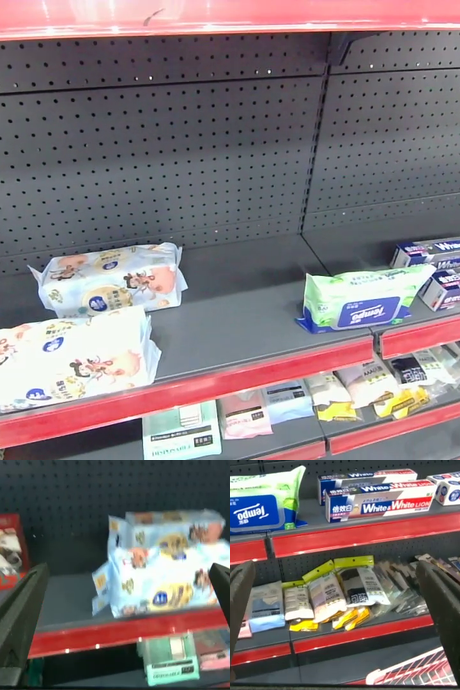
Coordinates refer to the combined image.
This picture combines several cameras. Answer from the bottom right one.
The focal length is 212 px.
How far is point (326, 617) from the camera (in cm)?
70.4
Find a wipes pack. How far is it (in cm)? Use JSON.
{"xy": [245, 501], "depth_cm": 37.0}
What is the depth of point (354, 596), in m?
0.693
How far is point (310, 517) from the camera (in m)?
0.450
